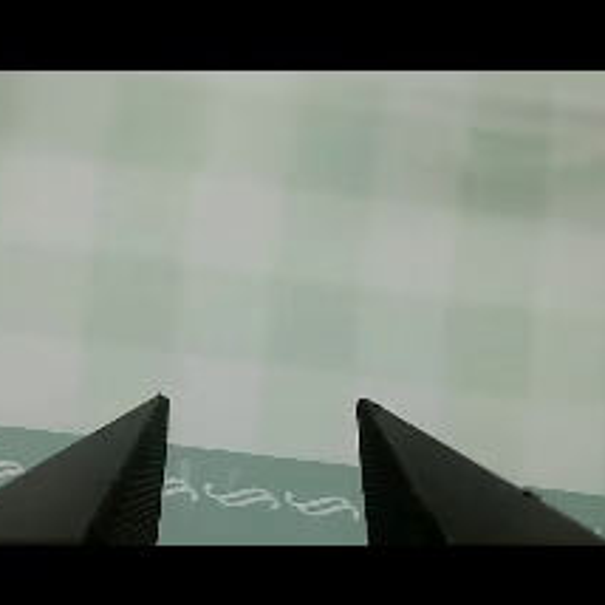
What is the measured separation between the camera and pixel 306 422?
11.57 inches

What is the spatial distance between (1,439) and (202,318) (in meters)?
0.10

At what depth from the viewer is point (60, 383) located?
0.28 m

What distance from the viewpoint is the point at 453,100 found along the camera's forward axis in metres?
0.31

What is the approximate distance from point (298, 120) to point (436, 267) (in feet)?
0.29

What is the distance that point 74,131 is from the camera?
0.957 feet

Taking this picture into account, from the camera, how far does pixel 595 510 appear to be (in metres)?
0.30

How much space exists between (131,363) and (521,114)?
206 millimetres

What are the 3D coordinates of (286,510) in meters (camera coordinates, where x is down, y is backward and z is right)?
(0.090, -0.290, -0.007)

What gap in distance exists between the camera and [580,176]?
31.3cm

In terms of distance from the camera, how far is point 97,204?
29.1 centimetres

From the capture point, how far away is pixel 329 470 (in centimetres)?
29.3

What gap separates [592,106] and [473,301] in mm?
105

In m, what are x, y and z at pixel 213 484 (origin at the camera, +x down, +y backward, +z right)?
(0.078, -0.288, -0.038)

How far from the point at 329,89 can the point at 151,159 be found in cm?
8.5

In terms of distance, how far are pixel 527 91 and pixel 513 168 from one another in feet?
0.12

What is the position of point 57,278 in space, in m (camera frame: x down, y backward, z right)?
(-0.010, -0.287, -0.105)

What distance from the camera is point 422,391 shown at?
0.30 meters
